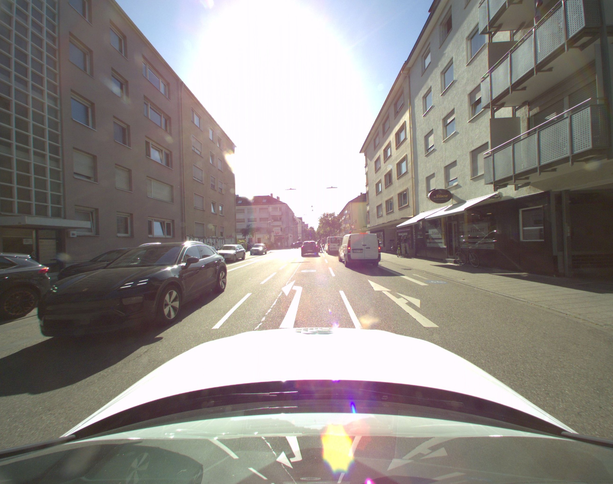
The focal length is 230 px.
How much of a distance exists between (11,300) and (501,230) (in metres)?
15.6

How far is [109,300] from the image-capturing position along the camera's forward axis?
13.4 feet

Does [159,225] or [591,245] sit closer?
[591,245]

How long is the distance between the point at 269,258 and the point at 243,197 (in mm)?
53676

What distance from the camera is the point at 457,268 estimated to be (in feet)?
35.1

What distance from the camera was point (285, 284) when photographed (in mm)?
8036

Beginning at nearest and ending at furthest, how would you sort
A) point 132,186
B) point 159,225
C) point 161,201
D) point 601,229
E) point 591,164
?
point 591,164 < point 601,229 < point 132,186 < point 161,201 < point 159,225

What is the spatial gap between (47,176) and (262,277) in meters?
11.1

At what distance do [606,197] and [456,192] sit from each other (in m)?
5.07

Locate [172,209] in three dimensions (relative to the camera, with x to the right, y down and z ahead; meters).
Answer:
(-11.10, -2.46, 18.41)

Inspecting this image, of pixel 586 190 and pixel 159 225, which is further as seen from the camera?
pixel 159 225

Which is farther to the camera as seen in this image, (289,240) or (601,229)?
(289,240)

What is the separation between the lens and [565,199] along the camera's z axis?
7.34 meters

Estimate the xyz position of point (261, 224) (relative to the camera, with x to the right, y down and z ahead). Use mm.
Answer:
(-14261, -4687, 65934)

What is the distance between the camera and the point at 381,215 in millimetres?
26567

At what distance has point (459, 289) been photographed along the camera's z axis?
22.0 ft

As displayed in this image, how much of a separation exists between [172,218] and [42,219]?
31.8 ft

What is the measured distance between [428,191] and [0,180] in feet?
67.9

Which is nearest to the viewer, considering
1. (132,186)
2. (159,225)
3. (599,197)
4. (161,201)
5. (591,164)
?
(591,164)

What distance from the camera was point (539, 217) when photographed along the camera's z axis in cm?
807

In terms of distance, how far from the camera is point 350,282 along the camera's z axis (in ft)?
27.1

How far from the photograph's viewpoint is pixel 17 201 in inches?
351

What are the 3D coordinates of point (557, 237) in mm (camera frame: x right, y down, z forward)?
(8057, -92, 7504)
